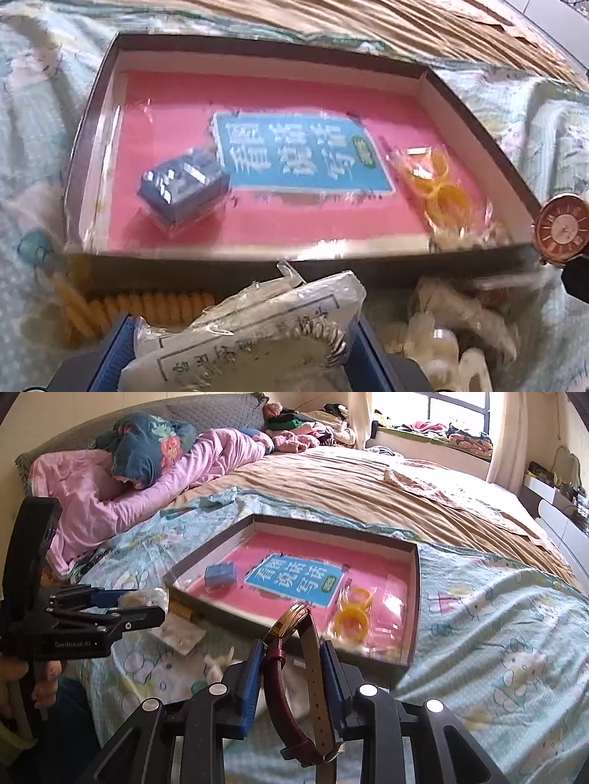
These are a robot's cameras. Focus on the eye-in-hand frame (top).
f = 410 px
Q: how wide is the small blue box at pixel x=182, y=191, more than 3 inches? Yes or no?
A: no
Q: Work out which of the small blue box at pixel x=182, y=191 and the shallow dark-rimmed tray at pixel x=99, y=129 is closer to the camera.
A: the small blue box
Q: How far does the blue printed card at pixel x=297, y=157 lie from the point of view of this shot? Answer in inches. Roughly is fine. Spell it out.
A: eleven inches
